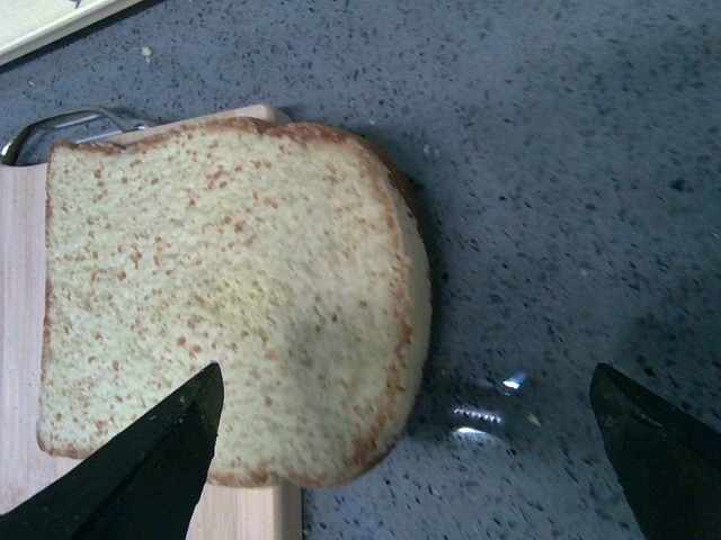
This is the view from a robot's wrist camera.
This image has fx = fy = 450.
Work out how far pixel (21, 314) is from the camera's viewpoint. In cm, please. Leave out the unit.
19.8
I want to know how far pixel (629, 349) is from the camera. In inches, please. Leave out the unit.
4.5
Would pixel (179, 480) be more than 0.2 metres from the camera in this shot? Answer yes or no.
No
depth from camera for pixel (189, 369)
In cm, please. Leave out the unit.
13.4
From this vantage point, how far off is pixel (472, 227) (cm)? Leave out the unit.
13.1
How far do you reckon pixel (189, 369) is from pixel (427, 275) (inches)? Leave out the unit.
3.0
